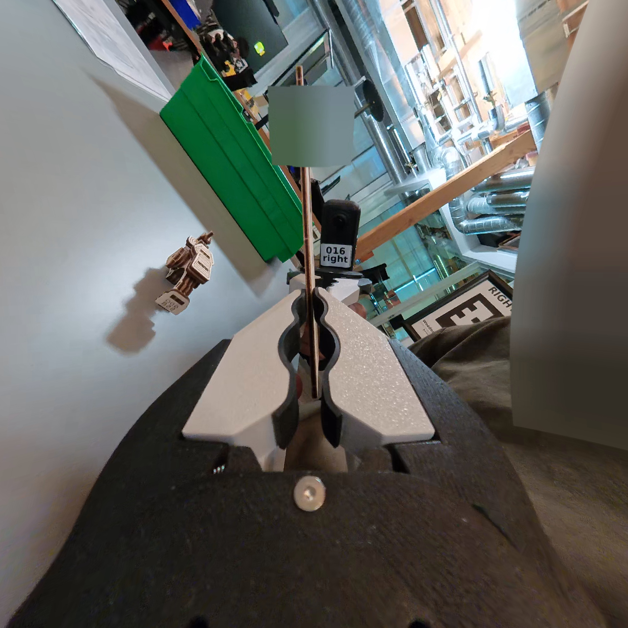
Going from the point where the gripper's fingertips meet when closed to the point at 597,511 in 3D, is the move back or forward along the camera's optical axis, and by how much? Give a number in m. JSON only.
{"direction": "forward", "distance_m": 0.020}

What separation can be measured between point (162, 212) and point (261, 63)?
5.848 meters

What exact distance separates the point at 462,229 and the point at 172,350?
4317 millimetres

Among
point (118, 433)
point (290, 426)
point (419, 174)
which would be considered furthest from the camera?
point (419, 174)

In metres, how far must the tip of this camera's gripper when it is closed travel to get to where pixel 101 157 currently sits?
0.221

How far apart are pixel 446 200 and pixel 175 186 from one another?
2.989 metres

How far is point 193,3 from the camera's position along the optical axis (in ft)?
6.670

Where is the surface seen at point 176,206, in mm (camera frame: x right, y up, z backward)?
(-151, 118, -290)

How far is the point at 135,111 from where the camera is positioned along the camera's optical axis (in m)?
0.328

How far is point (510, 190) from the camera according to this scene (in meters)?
2.656

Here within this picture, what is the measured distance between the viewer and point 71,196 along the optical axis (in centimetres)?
17.1

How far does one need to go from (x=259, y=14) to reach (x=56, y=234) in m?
6.181

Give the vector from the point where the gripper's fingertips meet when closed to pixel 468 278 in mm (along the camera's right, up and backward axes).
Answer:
(2352, 520, -3849)

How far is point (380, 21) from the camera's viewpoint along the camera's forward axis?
3522 millimetres

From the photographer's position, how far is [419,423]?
6.7 centimetres

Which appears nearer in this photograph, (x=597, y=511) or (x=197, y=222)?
(x=597, y=511)

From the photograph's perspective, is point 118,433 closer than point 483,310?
Yes

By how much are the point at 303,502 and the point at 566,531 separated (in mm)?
230

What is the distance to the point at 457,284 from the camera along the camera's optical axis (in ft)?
13.458

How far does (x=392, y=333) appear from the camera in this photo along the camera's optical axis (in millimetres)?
4385

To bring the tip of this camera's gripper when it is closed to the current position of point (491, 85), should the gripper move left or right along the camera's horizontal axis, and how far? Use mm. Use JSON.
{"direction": "right", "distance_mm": 1541}

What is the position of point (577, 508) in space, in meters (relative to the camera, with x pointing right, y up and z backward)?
(0.178, -0.131, -0.177)

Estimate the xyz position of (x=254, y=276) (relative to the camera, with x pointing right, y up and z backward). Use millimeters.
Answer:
(-88, 55, -389)

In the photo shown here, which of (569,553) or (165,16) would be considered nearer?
(569,553)

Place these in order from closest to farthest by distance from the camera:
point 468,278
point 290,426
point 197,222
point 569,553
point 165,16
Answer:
point 290,426, point 569,553, point 197,222, point 165,16, point 468,278

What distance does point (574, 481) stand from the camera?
0.190 m

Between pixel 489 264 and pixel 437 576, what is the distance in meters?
4.083
